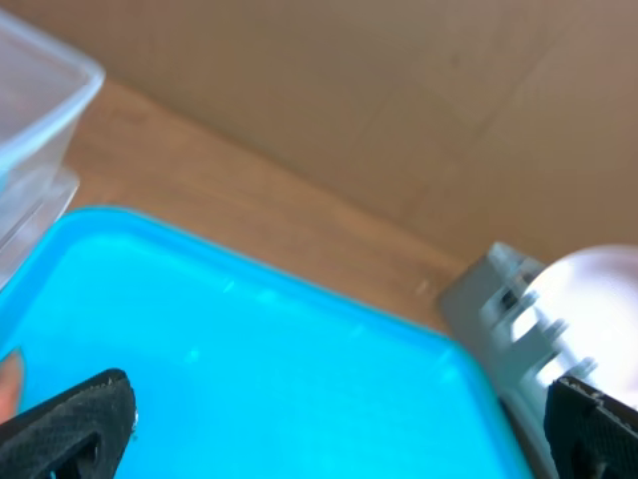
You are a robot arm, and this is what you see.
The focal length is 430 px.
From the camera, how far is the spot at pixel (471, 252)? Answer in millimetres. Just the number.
738
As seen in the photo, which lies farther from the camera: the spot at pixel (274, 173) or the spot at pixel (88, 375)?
spot at pixel (274, 173)
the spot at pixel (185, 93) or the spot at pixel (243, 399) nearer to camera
spot at pixel (243, 399)
